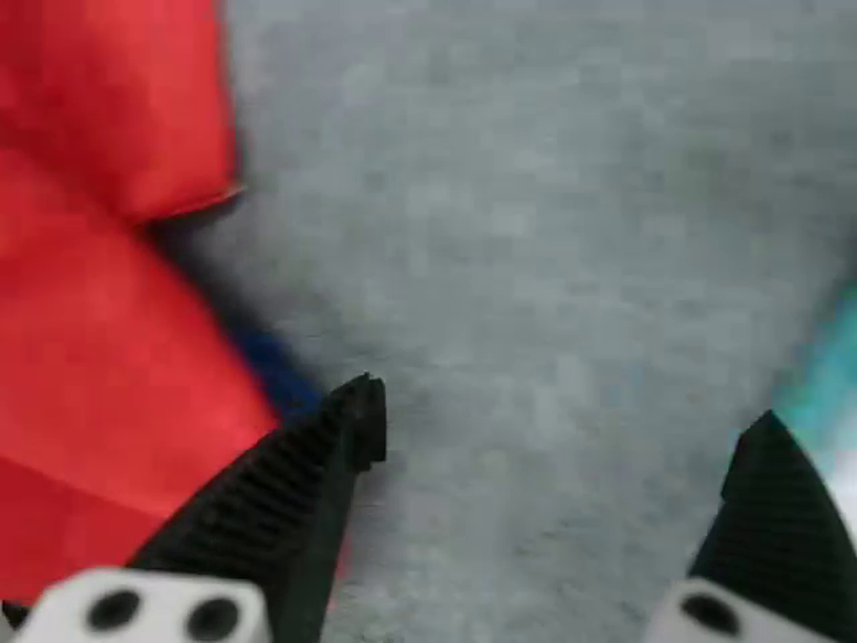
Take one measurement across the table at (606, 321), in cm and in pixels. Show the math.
True size ≈ 18.4 cm
Edges: (271, 321), (810, 321)
Size in pixels = 810 - 271 = 539 px
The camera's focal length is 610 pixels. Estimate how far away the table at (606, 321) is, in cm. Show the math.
Depth = focal length * true size / size in pixels = 610 * 18.4 / 539 = 20.8 cm
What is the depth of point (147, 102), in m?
0.190
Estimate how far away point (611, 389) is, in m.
0.217
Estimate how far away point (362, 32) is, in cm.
18.2
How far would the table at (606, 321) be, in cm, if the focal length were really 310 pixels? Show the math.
Depth = focal length * true size / size in pixels = 310 * 18.4 / 539 = 10.6 cm
